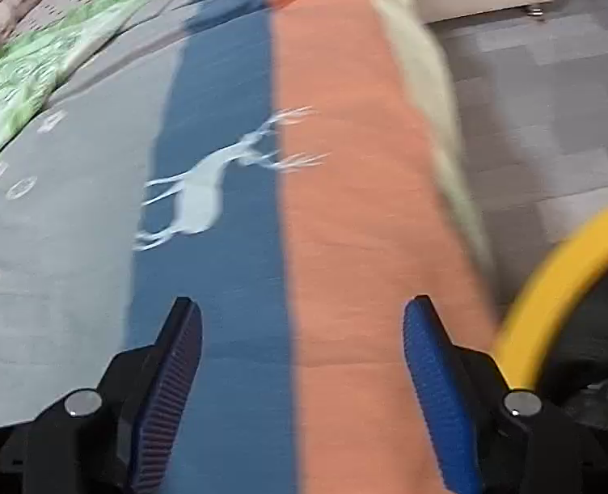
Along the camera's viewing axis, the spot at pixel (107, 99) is 23 inches out.
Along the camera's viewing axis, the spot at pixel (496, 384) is 3 inches out.
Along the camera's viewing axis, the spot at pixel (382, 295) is 11 inches out.
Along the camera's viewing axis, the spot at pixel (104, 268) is 15 inches out.
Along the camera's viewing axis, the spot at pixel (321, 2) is 20 inches out.
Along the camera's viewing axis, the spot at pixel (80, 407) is 3 inches out.
